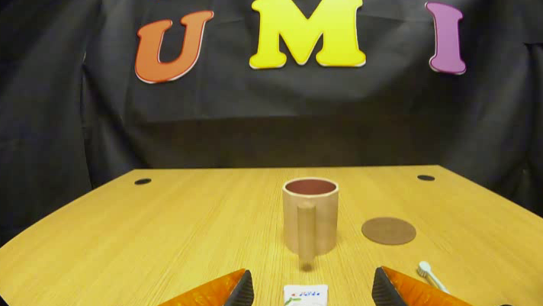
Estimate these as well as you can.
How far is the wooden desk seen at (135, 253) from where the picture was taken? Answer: Around 10.9 inches.
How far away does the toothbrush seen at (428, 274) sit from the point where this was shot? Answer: Around 7.7 inches.
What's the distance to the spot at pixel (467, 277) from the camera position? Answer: Around 7.0 inches.
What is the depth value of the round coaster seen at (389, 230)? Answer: Around 12.3 inches.
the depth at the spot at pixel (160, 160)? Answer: Around 29.7 inches.
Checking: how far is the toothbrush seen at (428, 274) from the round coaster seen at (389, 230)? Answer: Around 4.7 inches.
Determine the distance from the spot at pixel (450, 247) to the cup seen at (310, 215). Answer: Around 8.5 inches.
